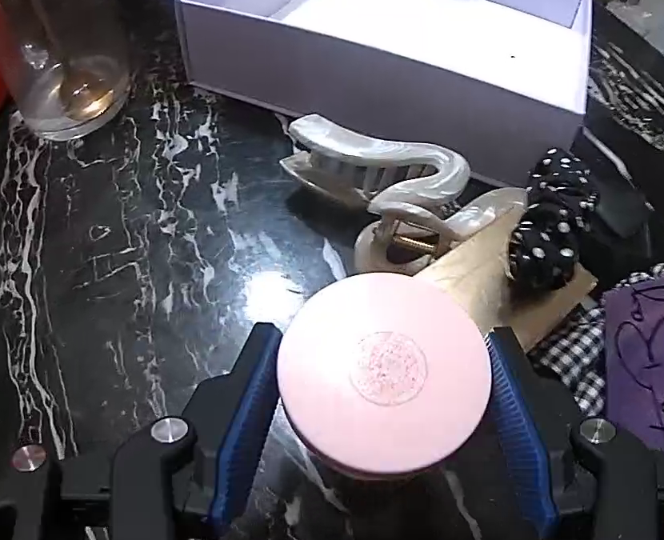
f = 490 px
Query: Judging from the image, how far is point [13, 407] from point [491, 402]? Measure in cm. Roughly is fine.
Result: 18 centimetres
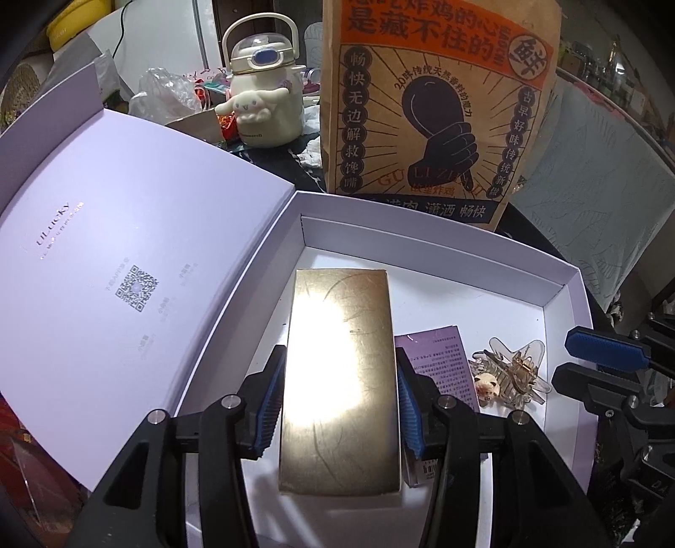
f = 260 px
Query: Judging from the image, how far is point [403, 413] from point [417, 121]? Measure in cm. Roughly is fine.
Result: 15 centimetres
